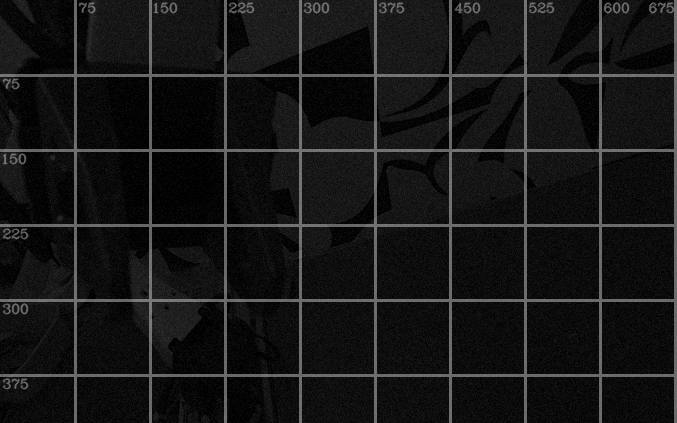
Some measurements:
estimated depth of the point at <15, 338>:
61 cm
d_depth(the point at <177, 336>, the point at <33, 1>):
22 cm
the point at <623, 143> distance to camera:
82 cm
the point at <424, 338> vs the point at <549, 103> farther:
the point at <549, 103>
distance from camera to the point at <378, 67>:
64 cm
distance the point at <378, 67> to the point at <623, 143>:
44 cm
